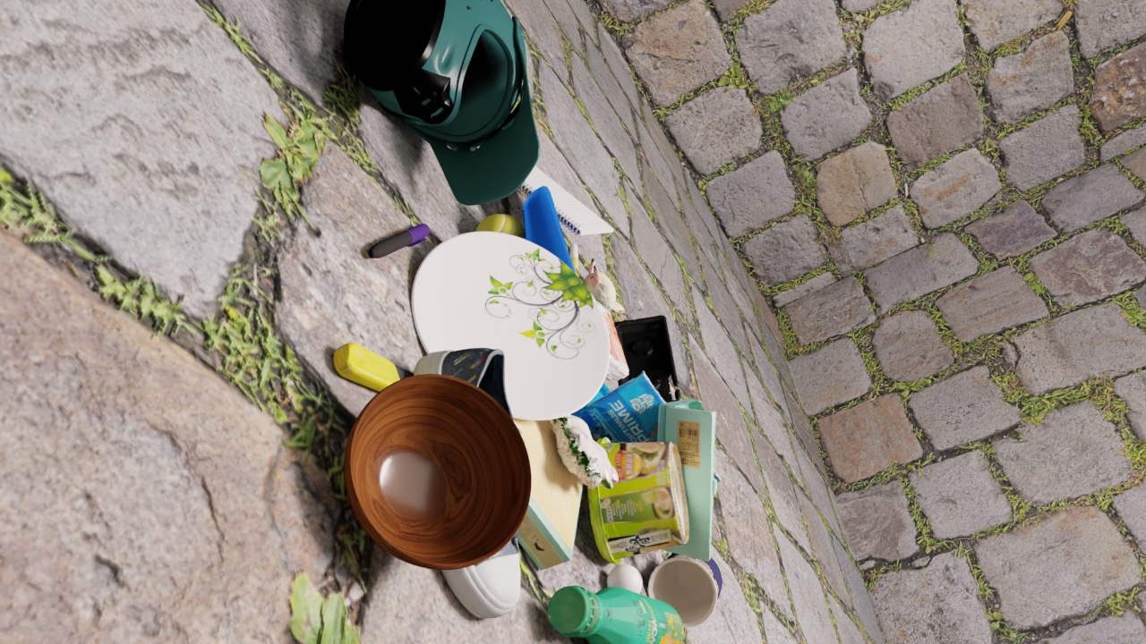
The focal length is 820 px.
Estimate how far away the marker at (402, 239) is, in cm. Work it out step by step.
Edge pixels: (367, 255), (430, 229)
Physical size across the view: about 6.9 cm
Size in the image = sqrt((430 - 367)^2 + (255 - 229)^2) = 68 px
Distance = focal length * physical size / size in the image = 820 * 6.9 / 68 = 83.2 cm
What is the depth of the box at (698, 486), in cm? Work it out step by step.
Edge pixels: (686, 399), (688, 557)
Physical size across the view: about 19.8 cm
Size in the image = sqrt((688 - 686)^2 + (557 - 399)^2) = 158 px
Distance = focal length * physical size / size in the image = 820 * 19.8 / 158 = 102.8 cm
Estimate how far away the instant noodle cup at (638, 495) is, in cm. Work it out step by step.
Edge pixels: (618, 442), (618, 562)
Physical size across the view: about 14.0 cm
Size in the image = 562 - 442 = 120 px
Distance = focal length * physical size / size in the image = 820 * 14.0 / 120 = 95.7 cm
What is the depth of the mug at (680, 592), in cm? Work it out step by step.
Edge pixels: (647, 589), (720, 589)
Physical size across the view: about 9.4 cm
Size in the image = 720 - 647 = 73 px
Distance = focal length * physical size / size in the image = 820 * 9.4 / 73 = 105.6 cm
